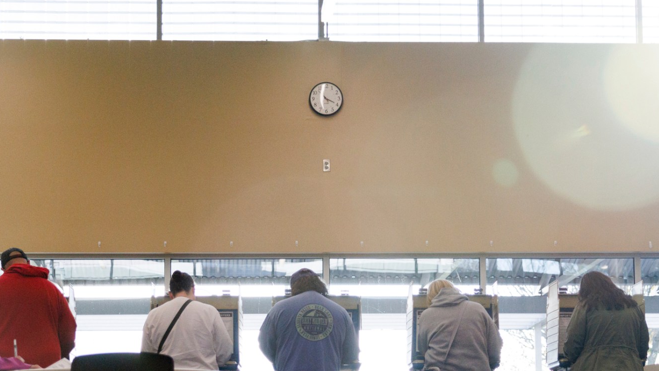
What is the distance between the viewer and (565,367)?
667cm

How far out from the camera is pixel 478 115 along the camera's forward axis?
30.9ft

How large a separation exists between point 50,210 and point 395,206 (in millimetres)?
2698

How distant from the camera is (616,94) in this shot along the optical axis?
9.48m

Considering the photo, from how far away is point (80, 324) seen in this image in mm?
9402

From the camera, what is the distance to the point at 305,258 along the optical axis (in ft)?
30.7

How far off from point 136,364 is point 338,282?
4.55 m

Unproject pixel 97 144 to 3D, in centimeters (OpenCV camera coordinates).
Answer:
(-183, -32, 939)

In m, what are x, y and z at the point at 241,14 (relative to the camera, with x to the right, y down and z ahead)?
(-0.77, -1.52, 10.46)

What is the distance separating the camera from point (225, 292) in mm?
8467

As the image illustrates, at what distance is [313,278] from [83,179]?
3.36 metres

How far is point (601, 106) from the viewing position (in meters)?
9.44

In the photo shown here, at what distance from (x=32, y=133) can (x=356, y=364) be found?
4058mm

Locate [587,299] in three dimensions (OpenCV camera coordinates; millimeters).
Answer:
(1398, 616, 6155)

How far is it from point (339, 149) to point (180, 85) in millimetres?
1384

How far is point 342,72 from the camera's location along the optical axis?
9.50 m

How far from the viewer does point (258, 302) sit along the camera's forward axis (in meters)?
9.34

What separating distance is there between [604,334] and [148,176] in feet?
14.6

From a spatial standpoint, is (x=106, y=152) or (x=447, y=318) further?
(x=106, y=152)

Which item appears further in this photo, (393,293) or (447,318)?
(393,293)
